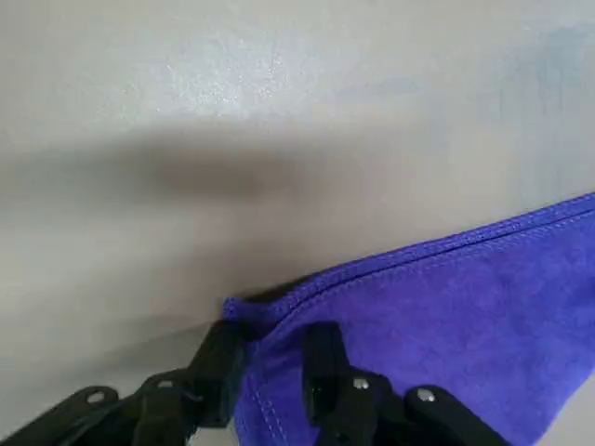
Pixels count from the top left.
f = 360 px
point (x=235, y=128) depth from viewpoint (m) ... 0.148
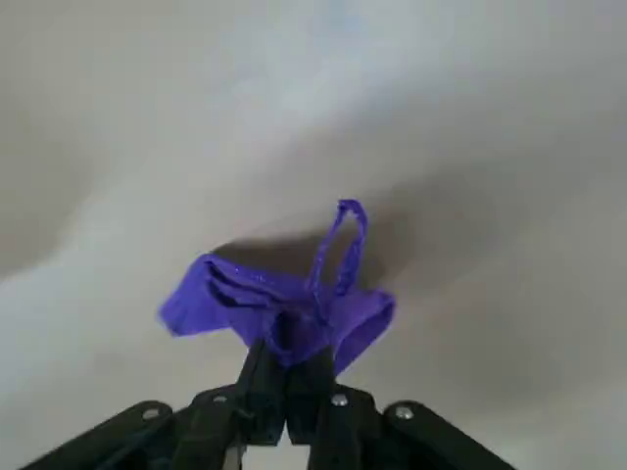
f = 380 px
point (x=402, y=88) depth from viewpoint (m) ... 0.259
